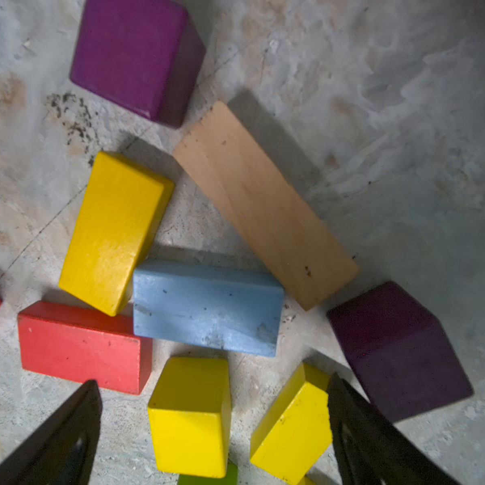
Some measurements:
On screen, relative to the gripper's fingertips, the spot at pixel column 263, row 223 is higher.
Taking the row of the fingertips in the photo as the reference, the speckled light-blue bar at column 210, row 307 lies above it.
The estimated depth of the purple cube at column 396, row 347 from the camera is 8.8 centimetres.
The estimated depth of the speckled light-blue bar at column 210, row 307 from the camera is 11.0 centimetres.
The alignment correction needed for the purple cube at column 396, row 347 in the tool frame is 6.0 centimetres right and 2.0 centimetres up.
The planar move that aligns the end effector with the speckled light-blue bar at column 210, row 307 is 0.1 centimetres right and 1.6 centimetres up.
